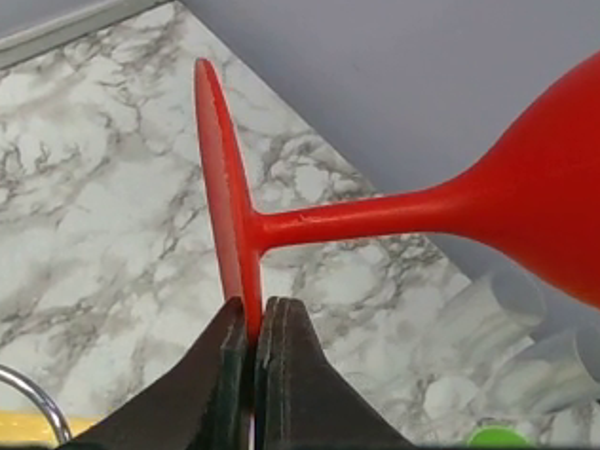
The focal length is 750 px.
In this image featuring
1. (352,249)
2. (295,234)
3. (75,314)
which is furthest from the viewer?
(352,249)

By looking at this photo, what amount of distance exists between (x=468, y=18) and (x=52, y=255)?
471 mm

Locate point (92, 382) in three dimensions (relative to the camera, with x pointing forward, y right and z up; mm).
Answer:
(569, -159, -121)

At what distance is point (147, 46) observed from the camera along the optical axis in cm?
81.3

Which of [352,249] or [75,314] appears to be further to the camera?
[352,249]

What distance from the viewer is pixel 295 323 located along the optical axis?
4.94 inches

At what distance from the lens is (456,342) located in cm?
78.1

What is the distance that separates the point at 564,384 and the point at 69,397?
1.554 feet

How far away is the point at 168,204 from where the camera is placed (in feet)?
2.31

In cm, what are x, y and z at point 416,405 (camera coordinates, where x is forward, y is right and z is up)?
(71.4, 11.2, -17.3)

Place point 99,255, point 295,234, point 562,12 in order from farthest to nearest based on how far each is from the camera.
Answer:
point 562,12 > point 99,255 > point 295,234

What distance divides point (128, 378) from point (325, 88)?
45.3 centimetres

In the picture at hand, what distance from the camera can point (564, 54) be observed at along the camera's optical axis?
0.73 meters

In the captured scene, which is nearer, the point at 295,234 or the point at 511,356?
the point at 295,234

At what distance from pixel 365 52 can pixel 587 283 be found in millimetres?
719

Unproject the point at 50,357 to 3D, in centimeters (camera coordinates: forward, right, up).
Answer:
(56.3, -18.9, -10.1)

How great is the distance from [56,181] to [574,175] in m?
0.57

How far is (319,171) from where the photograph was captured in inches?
32.89

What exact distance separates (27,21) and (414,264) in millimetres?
478

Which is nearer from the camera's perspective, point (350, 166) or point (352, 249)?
point (352, 249)

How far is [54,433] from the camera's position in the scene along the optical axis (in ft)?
1.71

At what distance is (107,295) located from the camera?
61.8cm

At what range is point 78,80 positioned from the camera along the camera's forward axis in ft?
2.42
